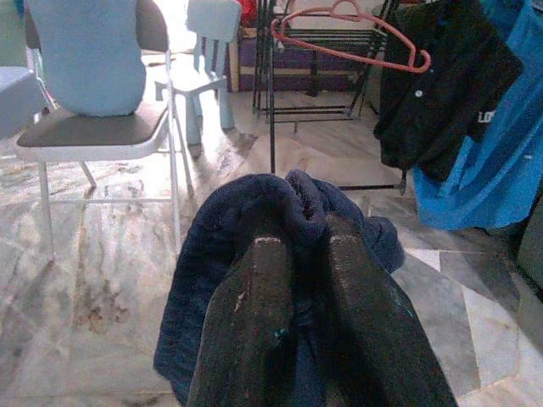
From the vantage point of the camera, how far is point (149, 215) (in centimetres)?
126.6

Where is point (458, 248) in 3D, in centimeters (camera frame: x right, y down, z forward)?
(63.6, 15.8, 119.4)

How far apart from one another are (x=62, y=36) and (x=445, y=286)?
131.3 cm

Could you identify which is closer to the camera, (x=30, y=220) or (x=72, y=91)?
(x=72, y=91)

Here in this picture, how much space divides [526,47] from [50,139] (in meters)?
1.193

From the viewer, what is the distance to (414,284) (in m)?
1.058

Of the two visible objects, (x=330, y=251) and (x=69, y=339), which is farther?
(x=69, y=339)

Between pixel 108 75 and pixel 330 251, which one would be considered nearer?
pixel 330 251

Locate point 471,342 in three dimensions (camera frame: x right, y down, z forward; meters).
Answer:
(0.521, 0.370, 0.913)

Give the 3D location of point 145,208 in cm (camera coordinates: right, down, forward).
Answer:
(-48.6, 1.8, 130.0)

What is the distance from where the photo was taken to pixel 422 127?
82.6 cm

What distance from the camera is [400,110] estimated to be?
844mm

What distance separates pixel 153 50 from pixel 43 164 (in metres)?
0.481

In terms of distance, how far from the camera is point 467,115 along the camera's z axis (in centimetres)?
78.2

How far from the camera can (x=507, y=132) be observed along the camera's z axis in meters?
0.892

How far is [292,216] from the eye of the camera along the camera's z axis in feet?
0.262

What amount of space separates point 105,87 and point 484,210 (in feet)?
3.729

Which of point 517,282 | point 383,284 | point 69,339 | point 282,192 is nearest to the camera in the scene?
point 383,284

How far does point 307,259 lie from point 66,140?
39.38 inches

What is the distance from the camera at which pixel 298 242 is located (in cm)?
7.7

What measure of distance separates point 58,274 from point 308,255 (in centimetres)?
118.4

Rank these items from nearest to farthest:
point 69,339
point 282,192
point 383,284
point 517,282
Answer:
point 383,284, point 282,192, point 69,339, point 517,282

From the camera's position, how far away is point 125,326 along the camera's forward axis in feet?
3.003
